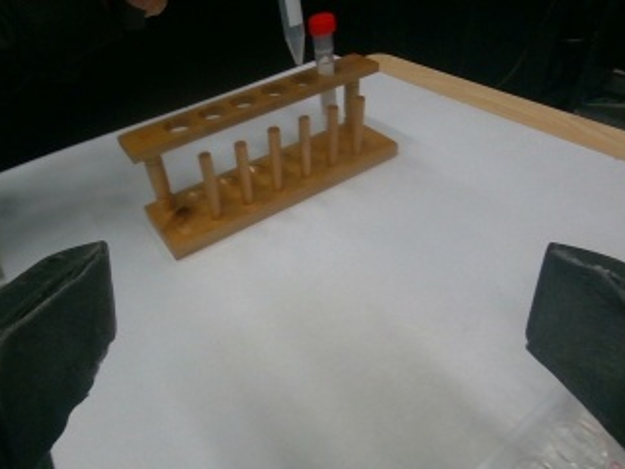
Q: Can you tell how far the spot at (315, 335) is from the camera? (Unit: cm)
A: It's about 27.7 centimetres away.
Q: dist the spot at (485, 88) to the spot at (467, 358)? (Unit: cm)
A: approx 44.1 centimetres
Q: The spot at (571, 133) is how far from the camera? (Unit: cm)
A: I'd say 48.8 centimetres.
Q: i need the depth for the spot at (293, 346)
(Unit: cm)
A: Approximately 27.1 centimetres.
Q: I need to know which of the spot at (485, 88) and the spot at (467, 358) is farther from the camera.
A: The spot at (485, 88) sits farther back.
